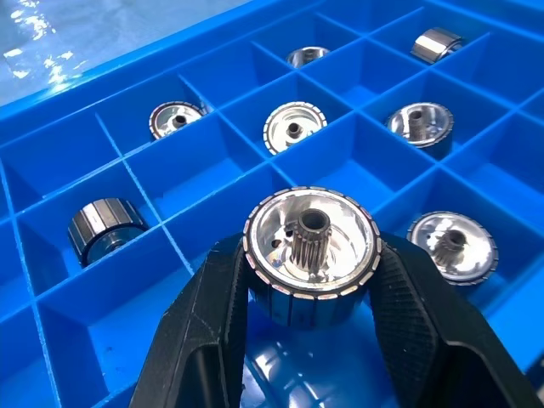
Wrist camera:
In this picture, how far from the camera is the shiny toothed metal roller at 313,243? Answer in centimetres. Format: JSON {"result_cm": 8.1}
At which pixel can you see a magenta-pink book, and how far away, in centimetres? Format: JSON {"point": null, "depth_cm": null}
